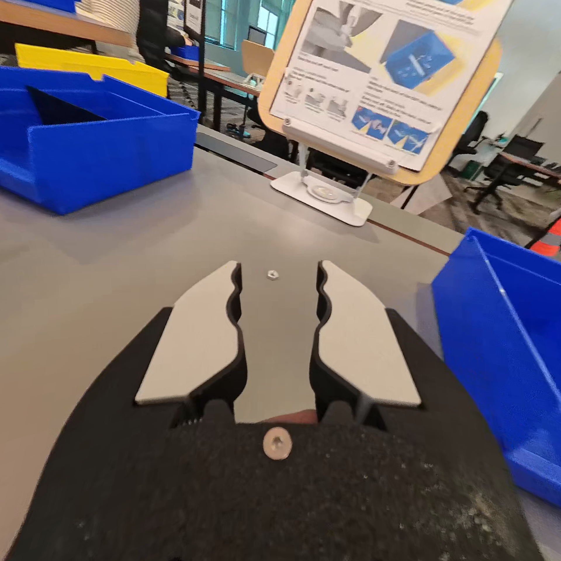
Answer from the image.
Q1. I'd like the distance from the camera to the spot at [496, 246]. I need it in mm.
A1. about 341 mm

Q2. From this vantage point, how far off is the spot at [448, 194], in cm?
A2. about 204.1 cm

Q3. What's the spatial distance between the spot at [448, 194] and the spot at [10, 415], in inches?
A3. about 103.7 in

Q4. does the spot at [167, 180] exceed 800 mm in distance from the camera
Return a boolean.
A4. false

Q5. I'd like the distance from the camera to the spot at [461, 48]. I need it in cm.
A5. about 35.7 cm

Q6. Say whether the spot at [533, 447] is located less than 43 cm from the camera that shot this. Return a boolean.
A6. true

